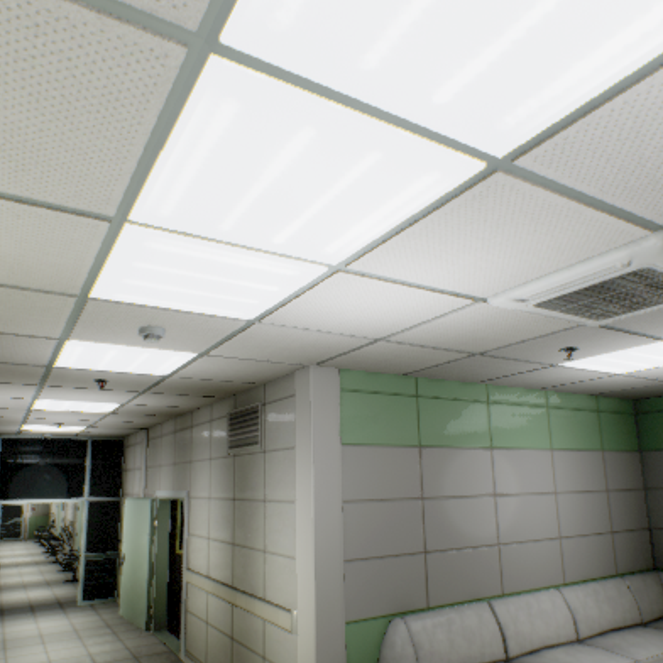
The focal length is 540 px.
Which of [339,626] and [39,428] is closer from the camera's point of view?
[339,626]

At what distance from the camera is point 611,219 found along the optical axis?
2.24 m

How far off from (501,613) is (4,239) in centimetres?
512

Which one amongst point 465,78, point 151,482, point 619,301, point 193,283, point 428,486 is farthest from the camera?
point 151,482

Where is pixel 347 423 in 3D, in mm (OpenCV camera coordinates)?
(145, 856, 4851)

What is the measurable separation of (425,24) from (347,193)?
742 mm

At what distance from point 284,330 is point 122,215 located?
169 centimetres

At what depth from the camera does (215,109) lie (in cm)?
155

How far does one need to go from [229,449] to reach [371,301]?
12.1 feet

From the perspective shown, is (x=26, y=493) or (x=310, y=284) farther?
(x=26, y=493)

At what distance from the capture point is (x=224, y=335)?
377cm

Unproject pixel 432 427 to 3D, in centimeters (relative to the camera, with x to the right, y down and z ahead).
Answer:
(101, 98, 537)

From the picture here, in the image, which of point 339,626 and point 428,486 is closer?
point 339,626

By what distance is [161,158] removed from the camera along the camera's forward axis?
1.76 m

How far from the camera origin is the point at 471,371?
5174mm

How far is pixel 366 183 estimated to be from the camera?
6.35 feet

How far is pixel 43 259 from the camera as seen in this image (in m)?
2.47

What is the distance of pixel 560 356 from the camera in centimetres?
462

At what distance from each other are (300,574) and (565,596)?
3066 millimetres

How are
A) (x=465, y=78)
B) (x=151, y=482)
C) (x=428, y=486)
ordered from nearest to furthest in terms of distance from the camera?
1. (x=465, y=78)
2. (x=428, y=486)
3. (x=151, y=482)

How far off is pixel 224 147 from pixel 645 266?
2005mm

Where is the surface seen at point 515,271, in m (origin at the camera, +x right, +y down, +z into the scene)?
(0.91, -0.28, 2.75)

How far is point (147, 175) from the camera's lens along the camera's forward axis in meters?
1.87
